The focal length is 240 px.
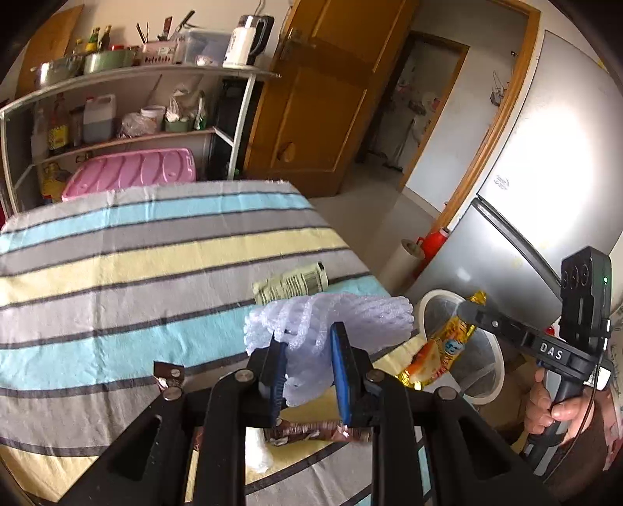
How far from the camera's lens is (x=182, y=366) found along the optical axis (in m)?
0.159

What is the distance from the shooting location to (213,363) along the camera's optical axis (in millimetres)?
175

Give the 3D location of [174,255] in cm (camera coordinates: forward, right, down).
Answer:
(23.9, -15.0, -1.3)

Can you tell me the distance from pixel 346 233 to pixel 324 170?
44.1 cm

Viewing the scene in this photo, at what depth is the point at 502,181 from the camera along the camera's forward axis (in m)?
0.496

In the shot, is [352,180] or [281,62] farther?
[352,180]

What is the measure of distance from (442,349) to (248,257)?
22.4cm

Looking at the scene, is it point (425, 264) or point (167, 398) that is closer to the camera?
point (167, 398)

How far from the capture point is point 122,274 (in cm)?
19.6

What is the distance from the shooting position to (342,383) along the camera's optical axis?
3.11 inches

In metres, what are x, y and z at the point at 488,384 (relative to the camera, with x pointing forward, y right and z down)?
(0.321, 0.346, 0.223)

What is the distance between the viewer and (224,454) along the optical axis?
43mm

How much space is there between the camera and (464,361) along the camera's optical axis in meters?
0.422

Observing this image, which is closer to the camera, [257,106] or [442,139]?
[257,106]

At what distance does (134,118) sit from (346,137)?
1.212 meters

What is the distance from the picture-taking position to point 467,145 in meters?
1.728

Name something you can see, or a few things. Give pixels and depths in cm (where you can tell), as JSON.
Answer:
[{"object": "striped table", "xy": [117, 272], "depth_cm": 19.4}, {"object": "white foam fruit net", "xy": [351, 315]}, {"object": "pink lid", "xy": [128, 175], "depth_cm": 63.2}, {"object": "crumpled green label packet", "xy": [292, 286], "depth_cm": 23.8}, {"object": "small brown sachet", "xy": [169, 376], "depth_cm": 14.5}, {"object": "brown wrapper", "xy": [308, 430], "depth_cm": 14.2}]

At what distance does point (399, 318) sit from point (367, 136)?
9.882 feet
